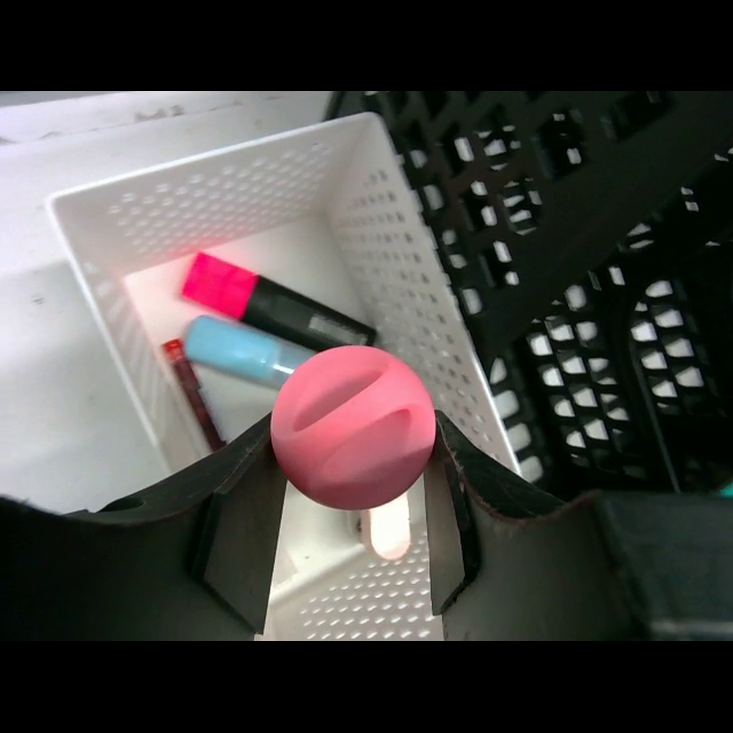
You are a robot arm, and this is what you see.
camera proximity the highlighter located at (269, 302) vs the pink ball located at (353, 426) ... the pink ball
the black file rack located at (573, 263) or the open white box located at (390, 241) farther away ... the open white box
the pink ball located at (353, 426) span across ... 4 cm
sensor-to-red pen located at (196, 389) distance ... 23 cm
